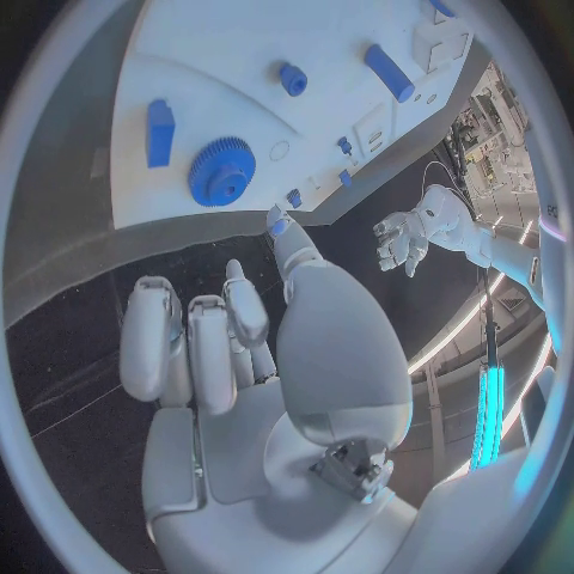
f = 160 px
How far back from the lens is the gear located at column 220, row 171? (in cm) Somewhere near 10.5 cm.
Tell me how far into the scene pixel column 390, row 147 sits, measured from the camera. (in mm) Pixel column 390, row 147 sits about 256 mm away.
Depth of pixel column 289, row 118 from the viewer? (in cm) That's 9.9 cm.
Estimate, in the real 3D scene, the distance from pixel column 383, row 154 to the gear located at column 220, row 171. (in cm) Roughly 37.1 cm.
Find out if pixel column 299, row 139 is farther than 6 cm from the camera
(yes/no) yes
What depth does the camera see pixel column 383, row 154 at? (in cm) Somewhere near 27.8 cm.
